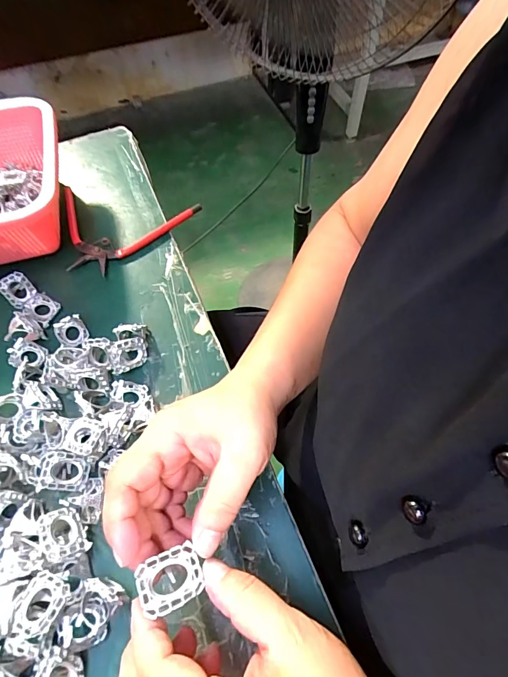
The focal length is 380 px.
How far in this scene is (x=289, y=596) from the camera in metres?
0.247

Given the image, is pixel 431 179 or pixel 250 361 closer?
pixel 431 179

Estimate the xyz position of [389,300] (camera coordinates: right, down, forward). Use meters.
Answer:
(0.069, -0.019, 0.194)

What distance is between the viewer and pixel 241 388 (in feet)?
0.794

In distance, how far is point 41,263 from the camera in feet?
1.296

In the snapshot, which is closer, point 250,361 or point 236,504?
point 236,504

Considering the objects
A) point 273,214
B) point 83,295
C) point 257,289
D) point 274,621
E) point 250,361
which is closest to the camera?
point 274,621

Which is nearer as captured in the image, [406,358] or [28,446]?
[406,358]

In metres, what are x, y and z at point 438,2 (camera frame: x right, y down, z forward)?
(0.208, -0.378, 0.429)

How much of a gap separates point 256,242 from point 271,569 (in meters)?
1.288

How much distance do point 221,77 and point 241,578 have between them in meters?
2.248

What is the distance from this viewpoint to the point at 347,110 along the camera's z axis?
1.667 m

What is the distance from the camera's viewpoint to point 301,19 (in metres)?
0.573

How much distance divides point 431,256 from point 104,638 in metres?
0.293

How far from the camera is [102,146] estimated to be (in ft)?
1.627

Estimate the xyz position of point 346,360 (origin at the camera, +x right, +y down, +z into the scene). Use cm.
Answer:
(5.1, 1.2, 21.2)

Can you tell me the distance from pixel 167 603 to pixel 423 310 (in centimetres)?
18.5

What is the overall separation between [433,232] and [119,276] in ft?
0.998

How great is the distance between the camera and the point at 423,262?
0.182 metres

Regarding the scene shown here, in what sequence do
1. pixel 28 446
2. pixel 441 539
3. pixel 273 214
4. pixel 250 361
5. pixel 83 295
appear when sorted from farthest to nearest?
pixel 273 214 > pixel 83 295 > pixel 28 446 > pixel 250 361 > pixel 441 539

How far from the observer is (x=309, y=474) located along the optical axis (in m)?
0.294

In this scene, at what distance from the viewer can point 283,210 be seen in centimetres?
150.6

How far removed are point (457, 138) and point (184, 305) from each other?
10.13 inches
